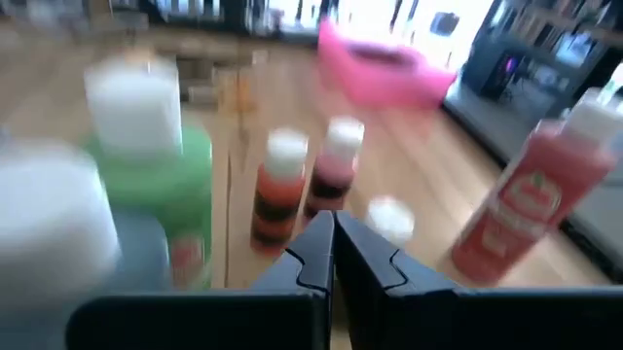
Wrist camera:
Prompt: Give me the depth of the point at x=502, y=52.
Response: 3003 millimeters.

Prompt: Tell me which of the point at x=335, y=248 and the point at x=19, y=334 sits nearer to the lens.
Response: The point at x=19, y=334.

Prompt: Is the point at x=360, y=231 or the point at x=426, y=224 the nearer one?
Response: The point at x=360, y=231.

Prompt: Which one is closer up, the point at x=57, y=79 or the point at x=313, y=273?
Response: The point at x=313, y=273.

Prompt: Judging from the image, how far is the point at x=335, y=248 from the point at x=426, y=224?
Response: 256 millimeters.

